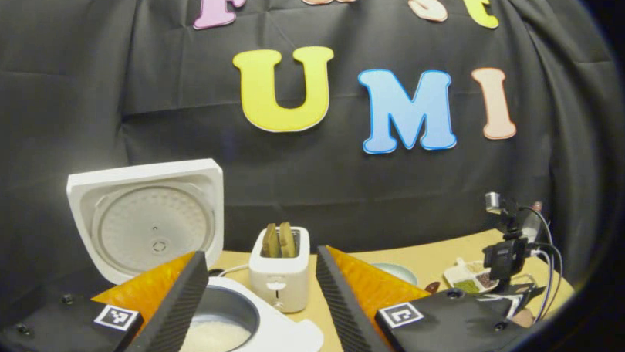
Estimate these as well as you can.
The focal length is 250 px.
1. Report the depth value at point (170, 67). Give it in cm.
78.0
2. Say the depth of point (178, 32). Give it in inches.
29.8
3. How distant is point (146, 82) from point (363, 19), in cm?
92.7
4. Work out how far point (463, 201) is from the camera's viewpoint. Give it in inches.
34.3
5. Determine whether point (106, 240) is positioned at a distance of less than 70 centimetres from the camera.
yes
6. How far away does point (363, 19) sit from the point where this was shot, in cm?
74.6
